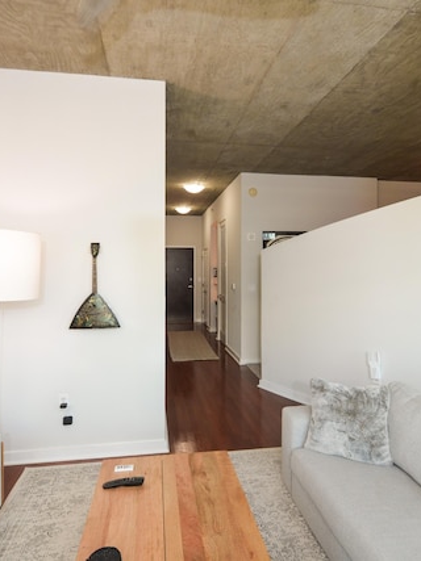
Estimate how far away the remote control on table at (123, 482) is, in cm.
158.4
